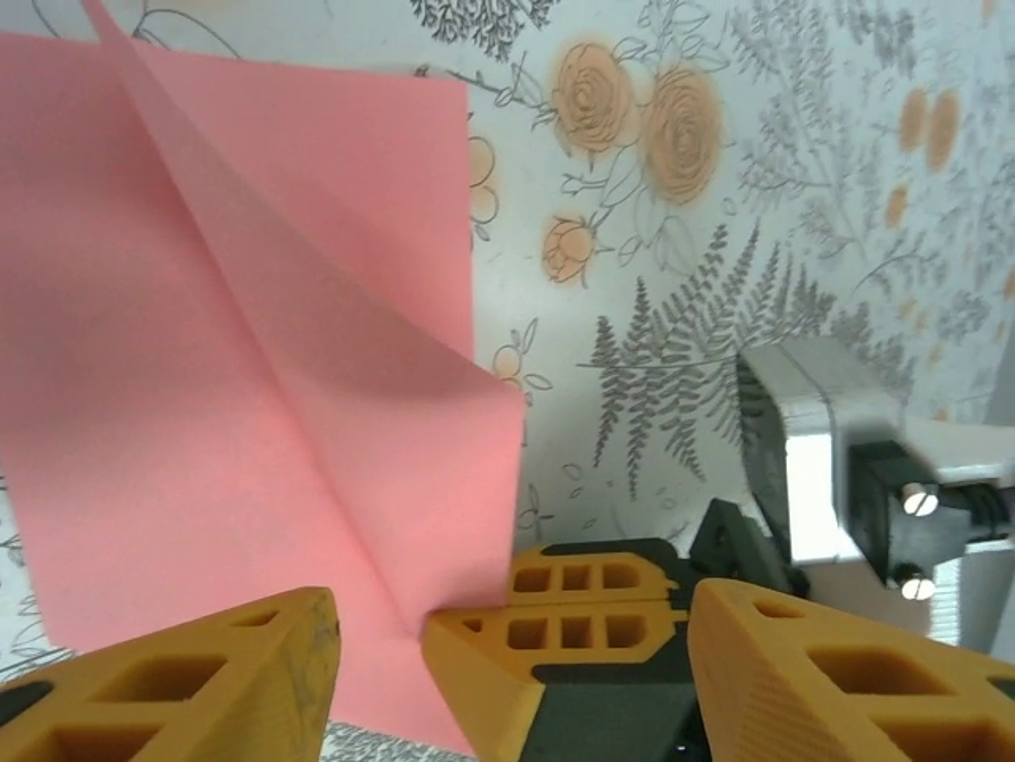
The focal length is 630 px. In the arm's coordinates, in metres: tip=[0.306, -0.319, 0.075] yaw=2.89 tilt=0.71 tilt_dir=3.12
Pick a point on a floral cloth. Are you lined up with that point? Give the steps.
Floral cloth: at (709, 178)
Spot straight below the gripper: (347, 489)
Gap right in the image ~ 0.139 m
Gap up in the image ~ 0.063 m
Image right, in the arm's axes = (cos(yaw), sin(yaw)) = (cos(2.89), sin(2.89)) = (-0.969, 0.249)
Image up, in the arm's axes = (-sin(yaw), cos(yaw)) = (-0.249, -0.969)
Move = gap right * image right + gap up * image up = 0.139 * (-0.969, 0.249) + 0.063 * (-0.249, -0.969) = (-0.150, -0.026) m
New position = tip + move = (0.306, -0.319) + (-0.150, -0.026) = (0.156, -0.345) m
Distance to move = sqrt((-0.150)**2 + (-0.026)**2) = 0.152 m
Lined up (within 0.02 m)? 0.152 >= 0.02, so no
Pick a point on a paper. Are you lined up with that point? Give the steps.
Paper: at (248, 411)
Spot straight below the gripper: (347, 489)
Gap right in the image ~ -0.015 m
Gap up in the image ~ 0.020 m
Image right, in the arm's axes = (cos(yaw), sin(yaw)) = (cos(2.89), sin(2.89)) = (-0.969, 0.249)
Image up, in the arm's axes = (-sin(yaw), cos(yaw)) = (-0.249, -0.969)
Move = gap right * image right + gap up * image up = -0.015 * (-0.969, 0.249) + 0.020 * (-0.249, -0.969) = (0.010, -0.023) m
New position = tip + move = (0.306, -0.319) + (0.010, -0.023) = (0.316, -0.342) m
Distance to move = sqrt(0.010**2 + (-0.023)**2) = 0.025 m
Lined up (within 0.02 m)? 0.025 >= 0.02, so no
